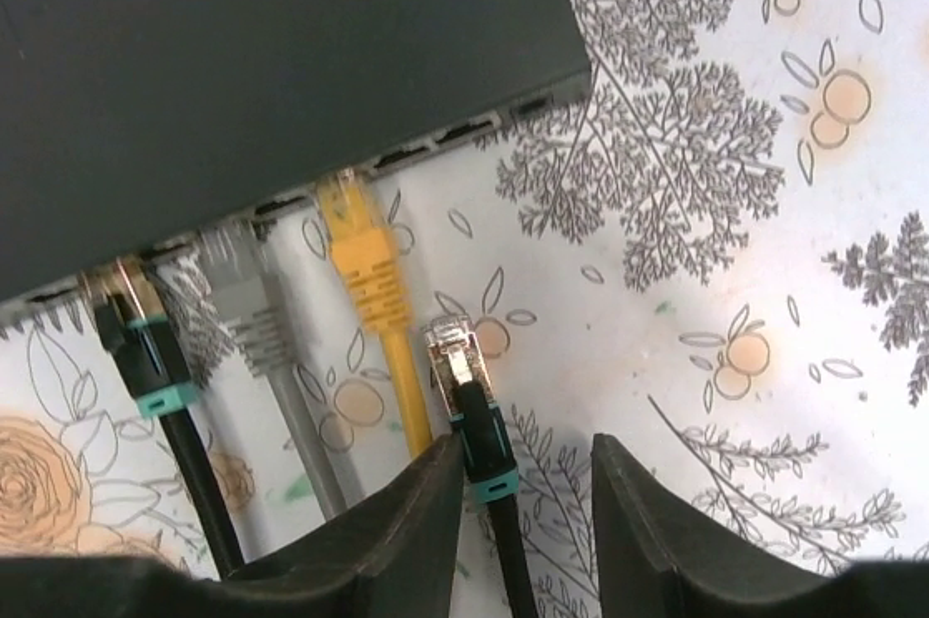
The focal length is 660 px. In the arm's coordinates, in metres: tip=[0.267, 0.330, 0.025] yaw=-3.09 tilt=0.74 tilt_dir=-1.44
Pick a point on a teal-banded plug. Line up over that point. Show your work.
Teal-banded plug: at (456, 356)
Spot straight below the gripper: (530, 440)
Offset right in the picture: about -0.016 m
Offset up in the picture: about 0.021 m
Picture right, in the arm's axes = (cos(yaw), sin(yaw)) = (cos(-3.09), sin(-3.09)) = (-0.999, -0.052)
Picture up, in the arm's axes = (-sin(yaw), cos(yaw)) = (0.052, -0.999)
Move = offset right * picture right + offset up * picture up = -0.016 * (-0.999, -0.052) + 0.021 * (0.052, -0.999) = (0.017, -0.020) m
Goal = tip + move = (0.267, 0.330) + (0.017, -0.020) = (0.284, 0.310) m
Length of the move = sqrt(0.017^2 + (-0.020)^2) = 0.026 m
Already lined up (within 0.02 m)? 0.026 >= 0.02, so no
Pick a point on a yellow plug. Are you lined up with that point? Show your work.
Yellow plug: at (363, 245)
Spot straight below the gripper: (530, 440)
Offset right in the picture: about -0.034 m
Offset up in the picture: about 0.046 m
Picture right, in the arm's axes = (cos(yaw), sin(yaw)) = (cos(-3.09), sin(-3.09)) = (-0.999, -0.052)
Picture up, in the arm's axes = (-sin(yaw), cos(yaw)) = (0.052, -0.999)
Move = offset right * picture right + offset up * picture up = -0.034 * (-0.999, -0.052) + 0.046 * (0.052, -0.999) = (0.036, -0.044) m
Goal = tip + move = (0.267, 0.330) + (0.036, -0.044) = (0.303, 0.286) m
Length of the move = sqrt(0.036^2 + (-0.044)^2) = 0.057 m
Lined up (within 0.02 m)? 0.057 >= 0.02, so no
